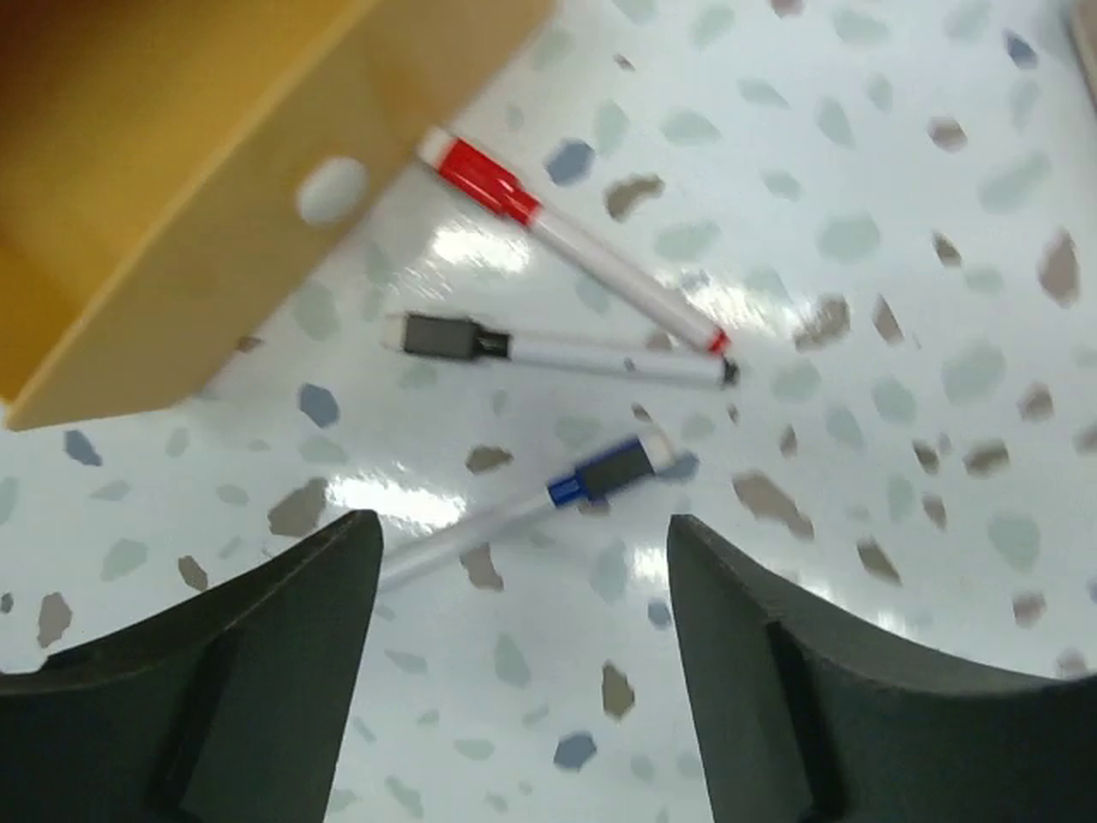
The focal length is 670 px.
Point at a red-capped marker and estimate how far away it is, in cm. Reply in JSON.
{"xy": [451, 155], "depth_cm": 20.4}
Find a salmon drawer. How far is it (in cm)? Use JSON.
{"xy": [168, 127], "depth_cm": 21.4}
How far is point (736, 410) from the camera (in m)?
0.215
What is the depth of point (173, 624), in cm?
8.4
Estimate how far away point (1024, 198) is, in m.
0.205
